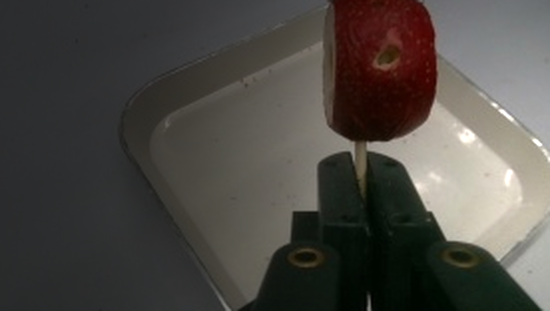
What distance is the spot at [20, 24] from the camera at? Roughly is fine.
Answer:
~24 cm
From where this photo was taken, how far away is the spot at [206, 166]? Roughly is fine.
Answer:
~19 cm
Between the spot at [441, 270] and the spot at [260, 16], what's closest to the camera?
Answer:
the spot at [441, 270]
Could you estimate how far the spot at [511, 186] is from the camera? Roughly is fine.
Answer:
~19 cm
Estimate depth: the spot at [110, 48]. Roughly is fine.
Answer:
~24 cm
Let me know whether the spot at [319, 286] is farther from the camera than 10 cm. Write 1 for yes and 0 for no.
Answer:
0
